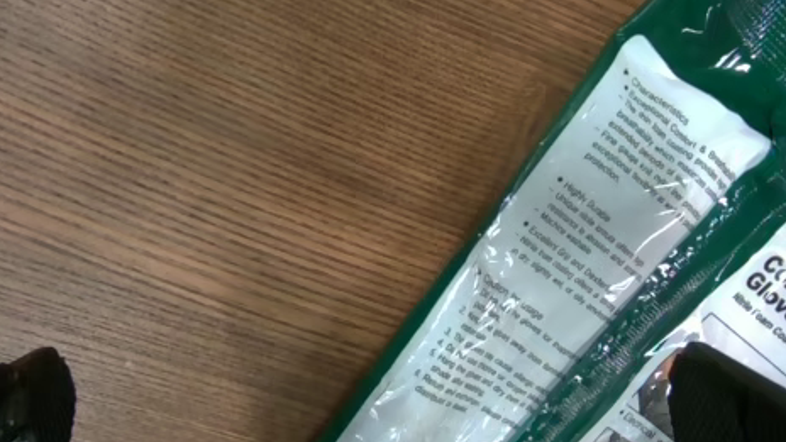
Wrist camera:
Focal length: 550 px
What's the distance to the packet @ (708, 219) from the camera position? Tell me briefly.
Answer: Roughly 15.4 centimetres.
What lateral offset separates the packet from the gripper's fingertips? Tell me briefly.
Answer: Roughly 9.2 centimetres right for the packet.
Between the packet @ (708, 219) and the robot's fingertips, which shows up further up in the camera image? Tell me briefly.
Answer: In the camera image, the packet @ (708, 219) appears further up.
